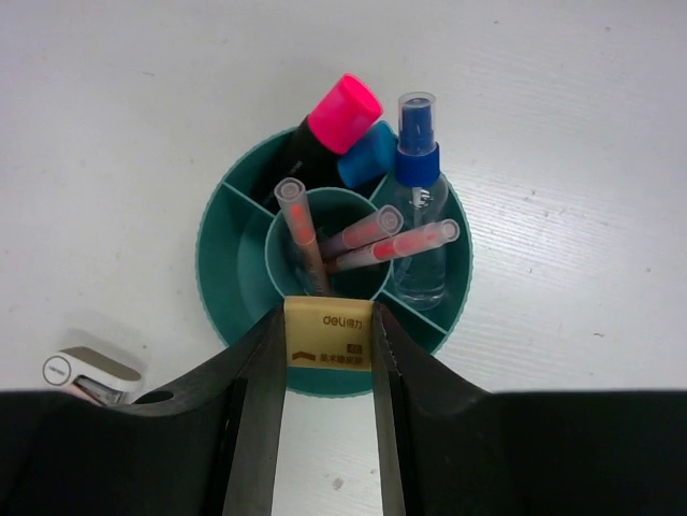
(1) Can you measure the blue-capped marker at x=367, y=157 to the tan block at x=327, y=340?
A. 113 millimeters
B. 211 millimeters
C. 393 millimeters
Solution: A
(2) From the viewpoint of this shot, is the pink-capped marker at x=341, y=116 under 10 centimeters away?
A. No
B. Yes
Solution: A
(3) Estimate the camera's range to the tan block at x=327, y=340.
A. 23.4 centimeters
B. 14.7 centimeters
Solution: B
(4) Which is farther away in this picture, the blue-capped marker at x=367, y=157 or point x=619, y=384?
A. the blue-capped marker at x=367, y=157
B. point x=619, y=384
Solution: B
